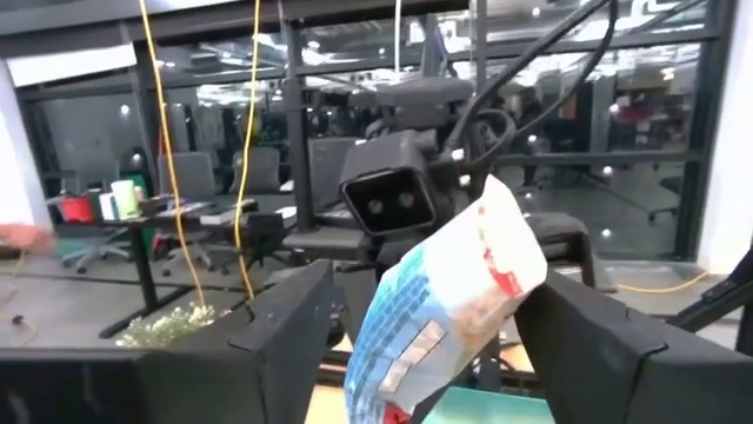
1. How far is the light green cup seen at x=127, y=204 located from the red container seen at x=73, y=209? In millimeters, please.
375
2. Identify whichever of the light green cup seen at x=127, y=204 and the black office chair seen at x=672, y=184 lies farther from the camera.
black office chair
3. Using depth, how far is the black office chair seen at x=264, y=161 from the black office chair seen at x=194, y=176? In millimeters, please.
682
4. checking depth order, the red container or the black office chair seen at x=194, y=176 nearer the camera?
red container
